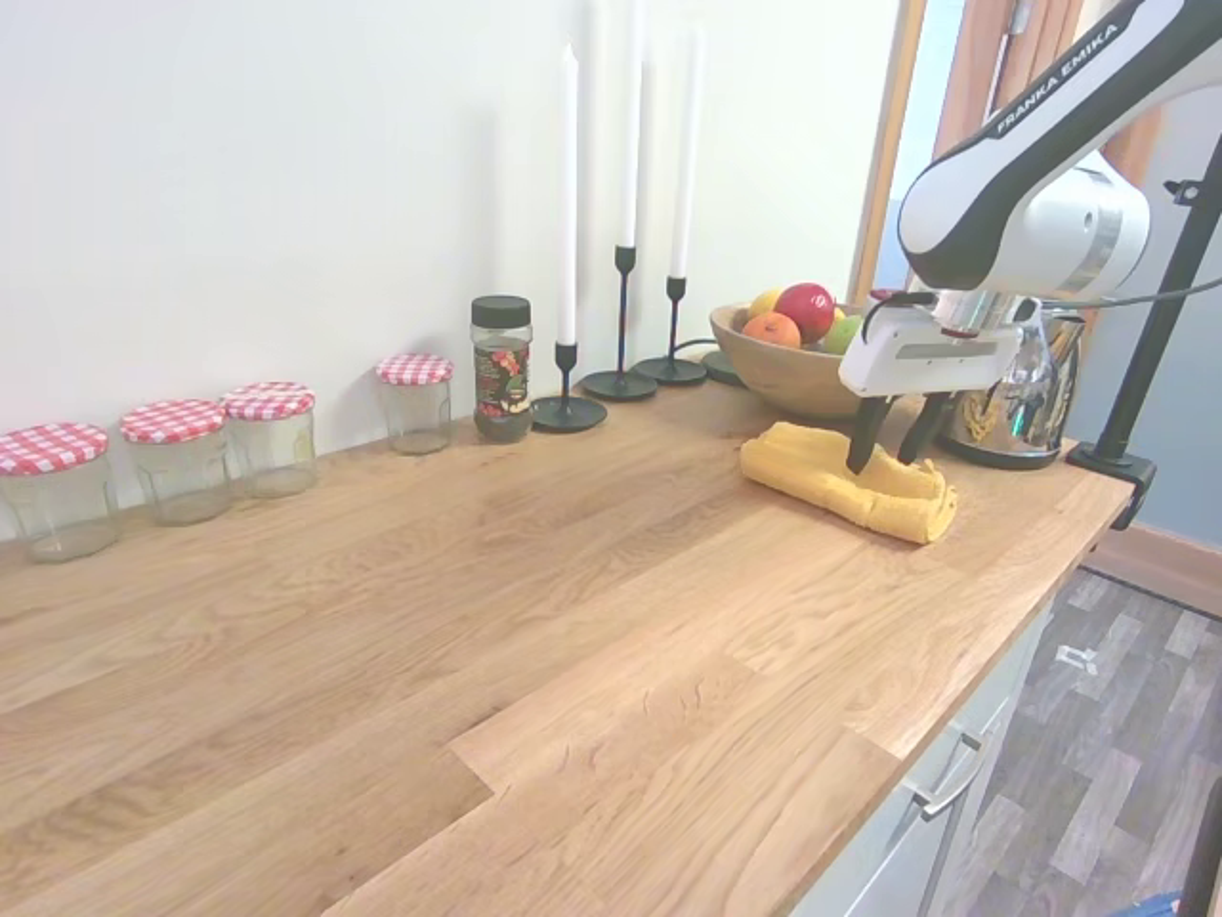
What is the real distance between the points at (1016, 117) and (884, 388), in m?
0.261
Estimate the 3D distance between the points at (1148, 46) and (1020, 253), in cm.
14.2
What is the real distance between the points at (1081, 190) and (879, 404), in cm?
24.7
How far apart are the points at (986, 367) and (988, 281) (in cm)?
22.4
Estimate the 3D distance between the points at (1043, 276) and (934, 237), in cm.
8.7
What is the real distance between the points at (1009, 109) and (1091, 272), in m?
0.139
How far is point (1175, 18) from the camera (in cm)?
39.2
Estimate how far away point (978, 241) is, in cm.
50.8
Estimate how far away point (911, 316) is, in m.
0.661
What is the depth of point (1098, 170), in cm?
54.2
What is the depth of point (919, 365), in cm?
69.0
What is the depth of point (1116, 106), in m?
0.423
